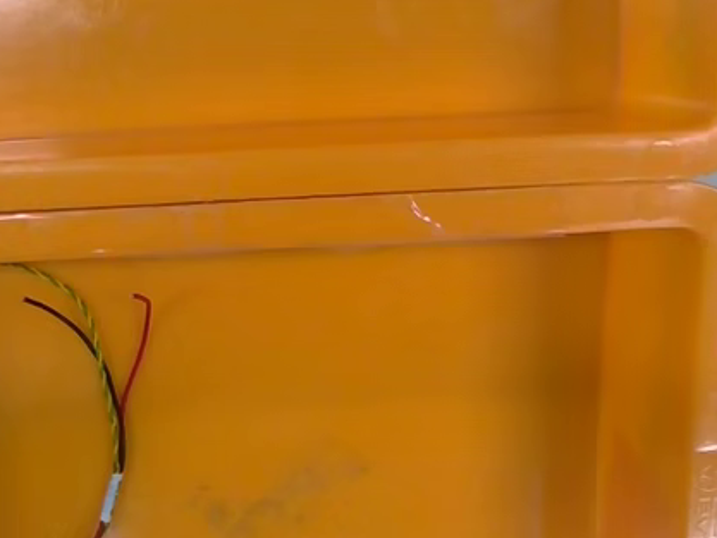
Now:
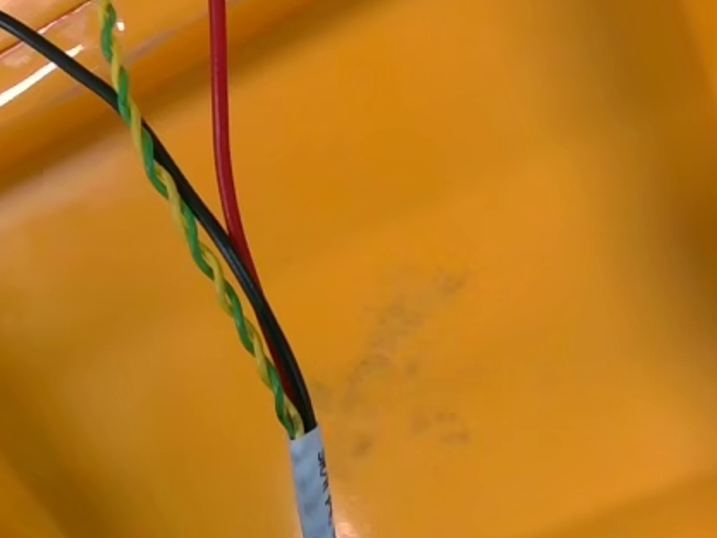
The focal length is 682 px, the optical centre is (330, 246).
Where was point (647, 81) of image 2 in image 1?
[558, 375]
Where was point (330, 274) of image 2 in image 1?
[269, 423]
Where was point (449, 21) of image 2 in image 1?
[439, 277]
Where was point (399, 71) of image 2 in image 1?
[388, 297]
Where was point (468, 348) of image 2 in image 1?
[351, 519]
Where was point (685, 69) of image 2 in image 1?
[586, 377]
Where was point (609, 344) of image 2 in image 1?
out of view
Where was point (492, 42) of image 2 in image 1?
[463, 304]
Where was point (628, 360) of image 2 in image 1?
out of view
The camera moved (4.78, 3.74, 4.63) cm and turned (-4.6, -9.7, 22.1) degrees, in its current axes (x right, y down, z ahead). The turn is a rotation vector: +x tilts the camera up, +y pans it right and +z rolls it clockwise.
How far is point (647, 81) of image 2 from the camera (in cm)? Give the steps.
In image 1: (558, 375)
Lens distortion: small
With the camera's turn undone = (558, 375) rotated by (4.6, 9.7, -22.1) degrees = (715, 203)
Parallax in y = 203 - 81 = 122 px
Pixels from centre = 203 - 246 = -43 px
Depth = (focal length * move down - pixels from centre * move ahead) / parallax = (682 * 3.74 - (-43) * 4.63) / 122 = (2550.68 - (-199.09)) / 122 = 2749.77 / 122 = 22.5 cm
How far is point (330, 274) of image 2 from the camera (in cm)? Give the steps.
In image 1: (269, 423)
Lens distortion: small
With the camera's turn undone = (269, 423) rotated by (4.6, 9.7, -22.1) degrees = (442, 356)
Parallax in x = 442 - 330 = 112 px
Pixels from centre = 442 - 330 = 112 px
Depth = (focal length * move right - pixels from centre * move ahead) / parallax = (682 * 4.78 - 112 * 4.63) / 112 = (3259.96 - 518.56) / 112 = 2741.4 / 112 = 24.5 cm
